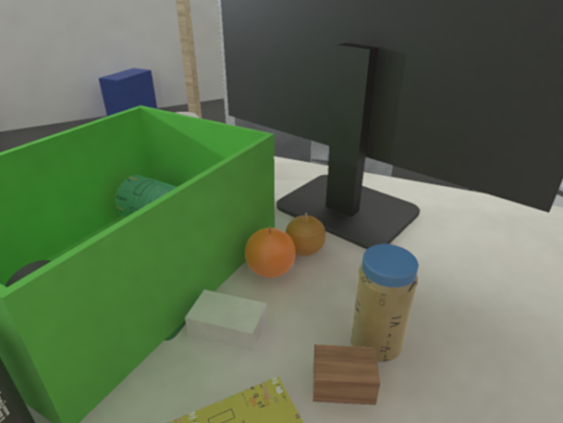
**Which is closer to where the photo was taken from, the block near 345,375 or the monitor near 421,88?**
the block

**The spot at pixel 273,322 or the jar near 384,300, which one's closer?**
the jar near 384,300

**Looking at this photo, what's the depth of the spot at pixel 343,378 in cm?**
about 39.2 centimeters

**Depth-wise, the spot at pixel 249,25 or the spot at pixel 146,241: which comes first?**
the spot at pixel 146,241

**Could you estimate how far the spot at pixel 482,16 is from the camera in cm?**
about 47.1 centimeters

